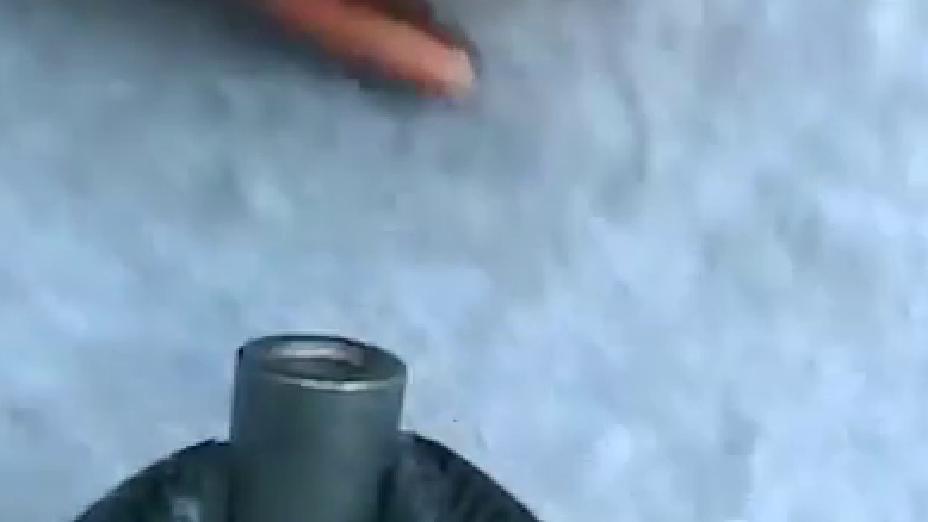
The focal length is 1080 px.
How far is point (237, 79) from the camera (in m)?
0.140
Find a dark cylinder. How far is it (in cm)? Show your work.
Position in the image: (316, 399)
Opposite edges: (230, 507), (378, 520)
Size in pixels = sqrt((378 - 230)^2 + (520 - 507)^2) = 149 px
Physical size: about 1.6 cm
Distance = focal length * physical size / size in pixels = 1080 * 1.6 / 149 = 11.6 cm
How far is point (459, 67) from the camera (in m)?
0.133
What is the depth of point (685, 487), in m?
0.150
